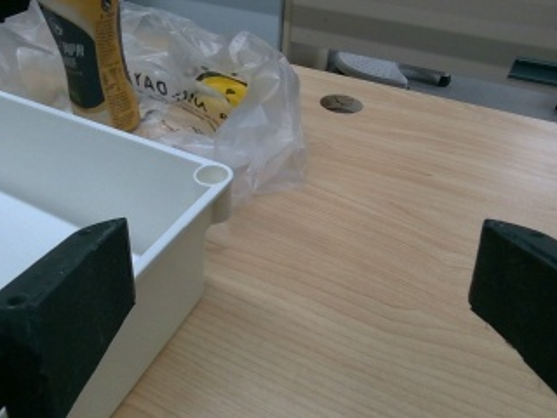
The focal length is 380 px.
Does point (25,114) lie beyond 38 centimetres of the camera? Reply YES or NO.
NO

